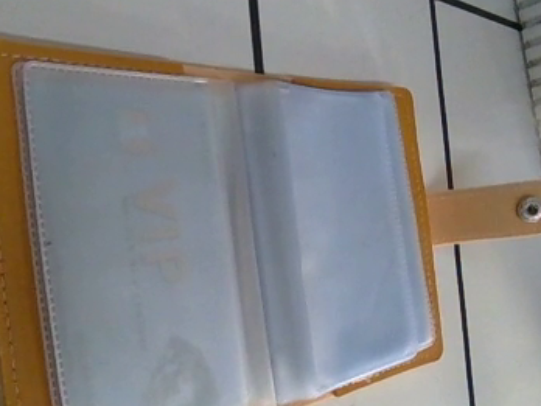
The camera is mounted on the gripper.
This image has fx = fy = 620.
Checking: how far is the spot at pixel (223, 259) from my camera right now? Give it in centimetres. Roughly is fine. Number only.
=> 17
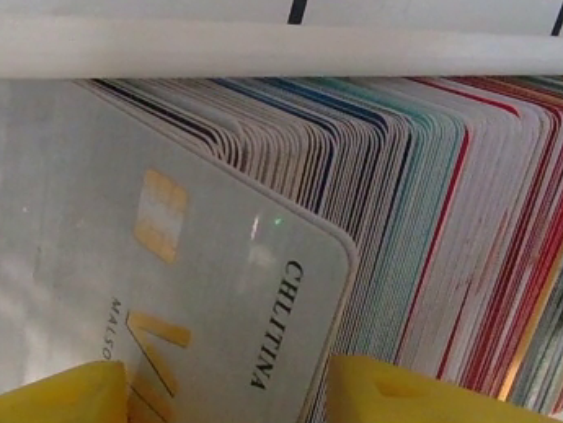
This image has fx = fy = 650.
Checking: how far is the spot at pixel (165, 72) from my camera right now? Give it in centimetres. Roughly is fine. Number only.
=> 9
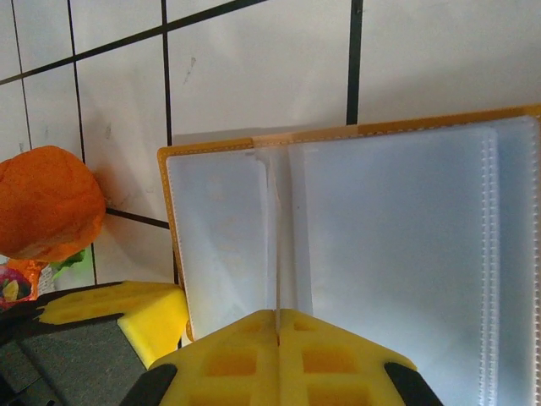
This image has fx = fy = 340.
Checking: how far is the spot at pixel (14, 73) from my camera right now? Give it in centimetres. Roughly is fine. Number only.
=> 29
